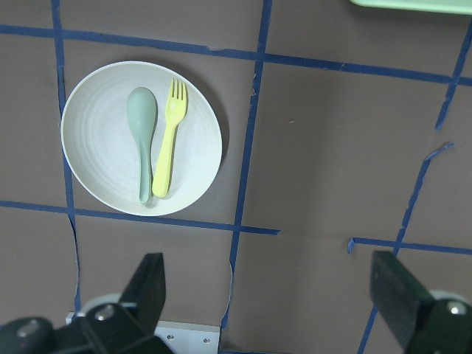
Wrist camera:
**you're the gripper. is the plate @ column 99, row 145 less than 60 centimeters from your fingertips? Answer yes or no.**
yes

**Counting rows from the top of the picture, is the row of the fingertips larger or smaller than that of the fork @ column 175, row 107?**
larger

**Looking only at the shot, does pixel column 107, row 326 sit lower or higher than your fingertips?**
lower

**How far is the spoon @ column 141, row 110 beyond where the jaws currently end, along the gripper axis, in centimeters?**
approx. 28.0 centimeters

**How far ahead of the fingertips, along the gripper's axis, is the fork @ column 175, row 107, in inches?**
approx. 11.2 inches

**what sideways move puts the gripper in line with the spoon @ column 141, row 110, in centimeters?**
left: 14.1 centimeters

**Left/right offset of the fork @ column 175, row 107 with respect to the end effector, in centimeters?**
left: 10.0 centimeters

